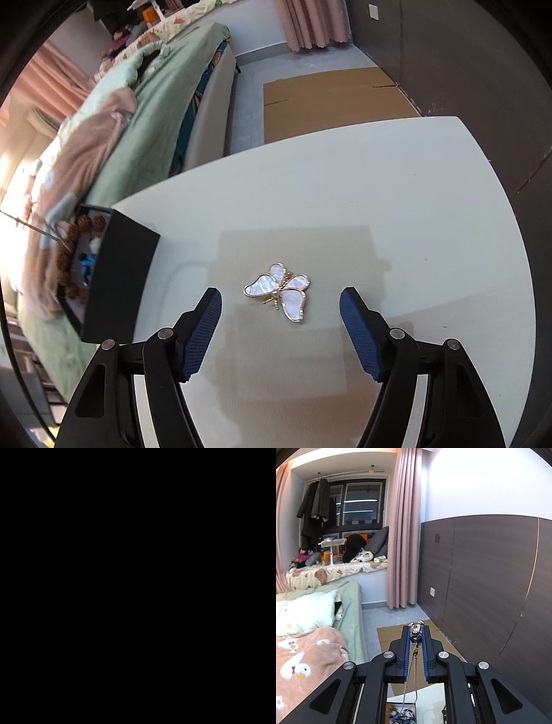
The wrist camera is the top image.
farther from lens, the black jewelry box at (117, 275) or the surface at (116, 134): surface at (116, 134)
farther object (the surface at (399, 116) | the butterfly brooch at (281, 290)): surface at (399, 116)
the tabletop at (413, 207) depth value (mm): 125
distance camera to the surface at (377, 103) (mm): 714
